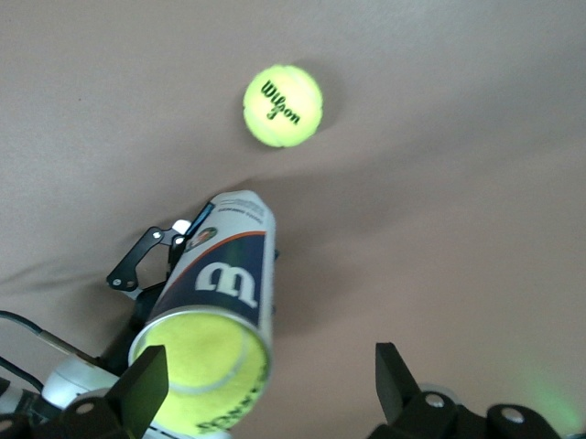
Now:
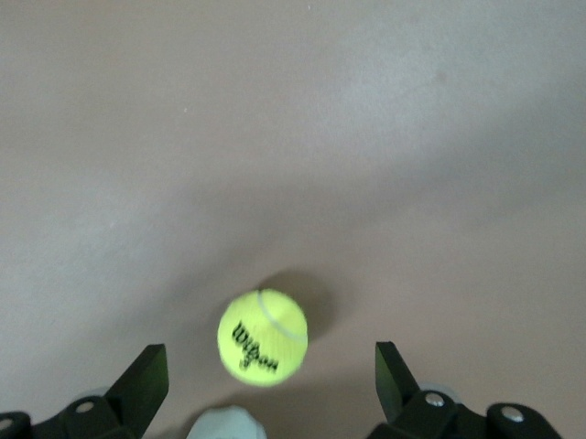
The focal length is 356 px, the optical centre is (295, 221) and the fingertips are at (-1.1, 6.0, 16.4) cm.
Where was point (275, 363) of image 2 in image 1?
[296, 118]
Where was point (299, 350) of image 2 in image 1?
[316, 115]
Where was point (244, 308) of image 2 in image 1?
[271, 72]
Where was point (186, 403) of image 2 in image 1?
[201, 185]
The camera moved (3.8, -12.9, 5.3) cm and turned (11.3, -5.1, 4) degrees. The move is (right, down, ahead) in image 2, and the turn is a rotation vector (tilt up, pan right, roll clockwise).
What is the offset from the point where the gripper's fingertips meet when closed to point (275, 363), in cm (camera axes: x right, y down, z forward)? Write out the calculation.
Match in image 1: (296, 118)
Lens distortion: small
With the camera's turn undone = (296, 118) rotated by (-11.3, 5.1, -4) degrees = (323, 190)
Parallax in y = 190 − 363 = -173 px
Pixels from centre = 190 − 221 = -31 px
Depth = (focal length × move down − pixels from centre × move ahead) / parallax = (356 × (-12.9) − (-31) × 5.3) / (-173) = (-4592.4 − (-164.3)) / (-173) = -4428.1 / (-173) = 25.6 cm
Right of the camera = (x − centre x) × depth / focal length = (275 − 295) × 25.6 / 356 = -1.4 cm
Down from the camera = (y − centre y) × depth / focal length = (363 − 221) × 25.6 / 356 = 10.2 cm
Offset = (right, down, depth) − fingertips = (-1.4, 10.2, 25.6) − (-1.1, 6.0, 16.4) = (-0.3, 4.2, 9.2) cm
Between the fingers? no
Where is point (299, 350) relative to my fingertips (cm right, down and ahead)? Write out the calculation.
Match in image 1: (316, 115)
Lens distortion: small
With the camera's turn undone = (316, 115) rotated by (-11.3, 5.1, -4) degrees = (342, 185)
Parallax in y = 185 − 350 = -165 px
Pixels from centre = 185 − 221 = -36 px
Depth = (focal length × move down − pixels from centre × move ahead) / parallax = (356 × (-12.9) − (-36) × 5.3) / (-165) = (-4592.4 − (-190.8)) / (-165) = -4401.6 / (-165) = 26.7 cm
Right of the camera ≈ 0.4 cm
Down from the camera ≈ 9.8 cm
Offset = (right, down, depth) − fingertips = (0.4, 9.8, 26.7) − (-1.1, 6.0, 16.4) = (1.5, 3.8, 10.3) cm
Between the fingers? no
